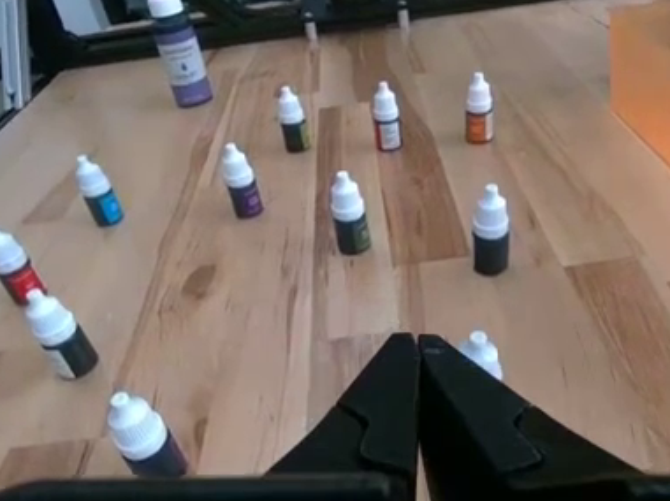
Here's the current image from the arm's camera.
Plotting raw top-origin pixel (x, y) centers on a standard y-up chart, which point sits nearer the chart's bottom, the white cap near (136, 424) or the purple-capped bottle near (178, 48)? The purple-capped bottle.
Scanning this photo from bottom to top, which of the white cap near (136, 424) or the purple-capped bottle near (178, 48) do you reach last? The purple-capped bottle.
Would the purple-capped bottle near (178, 48) need a longer hook than the white cap near (136, 424) to pull it in to the camera? Yes.
